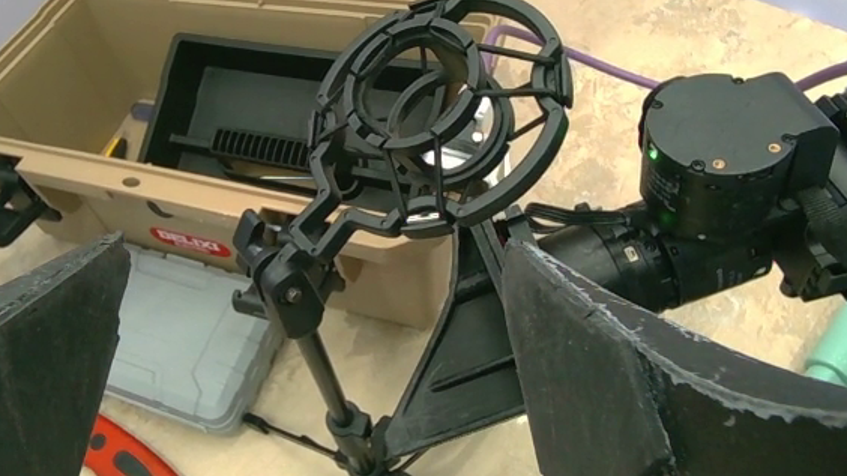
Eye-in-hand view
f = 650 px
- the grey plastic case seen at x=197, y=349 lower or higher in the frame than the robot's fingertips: lower
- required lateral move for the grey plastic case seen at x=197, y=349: left
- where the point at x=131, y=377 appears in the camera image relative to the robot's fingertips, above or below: below
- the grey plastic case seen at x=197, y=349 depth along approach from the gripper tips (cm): 12.6
